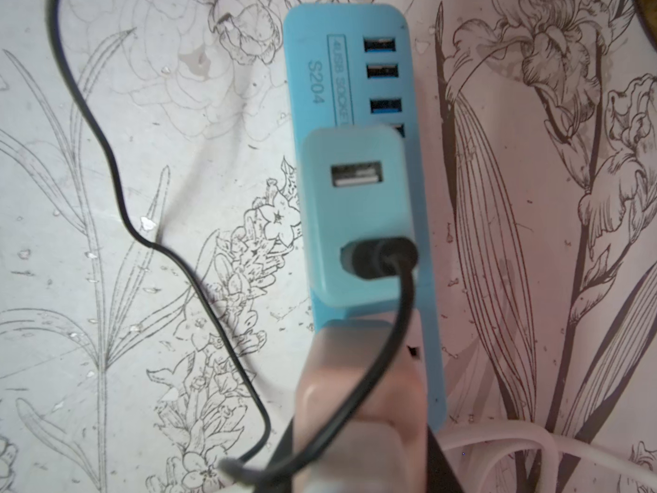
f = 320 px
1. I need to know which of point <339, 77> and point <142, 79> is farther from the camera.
Point <142, 79>.
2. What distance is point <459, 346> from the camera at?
0.154m.
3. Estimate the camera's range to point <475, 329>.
0.155m.
